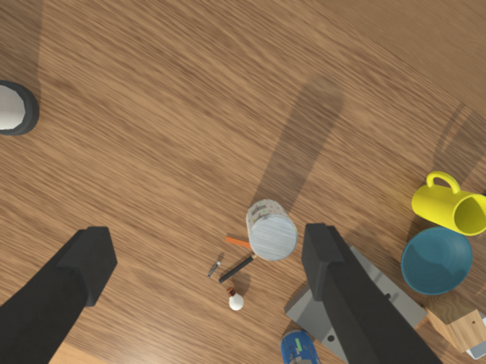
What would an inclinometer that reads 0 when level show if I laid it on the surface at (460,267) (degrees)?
53
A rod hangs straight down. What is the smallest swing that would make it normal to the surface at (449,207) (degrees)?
90
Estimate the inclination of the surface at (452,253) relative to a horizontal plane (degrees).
34
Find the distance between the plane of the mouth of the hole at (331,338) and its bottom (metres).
0.013
